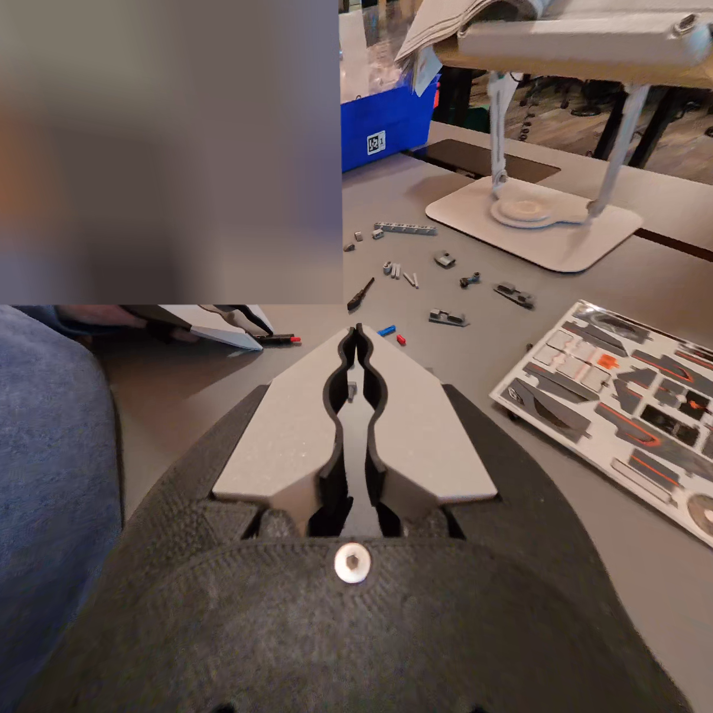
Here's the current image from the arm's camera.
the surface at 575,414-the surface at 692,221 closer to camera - The surface at 575,414.
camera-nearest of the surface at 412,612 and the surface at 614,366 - The surface at 412,612.
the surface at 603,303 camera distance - 28.9 centimetres.
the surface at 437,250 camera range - 37.5 centimetres.
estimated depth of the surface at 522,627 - 4.3 centimetres.
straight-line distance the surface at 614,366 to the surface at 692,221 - 27.8 centimetres.
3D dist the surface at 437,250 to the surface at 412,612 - 38.4 centimetres.
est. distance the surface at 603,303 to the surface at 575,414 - 14.3 centimetres.
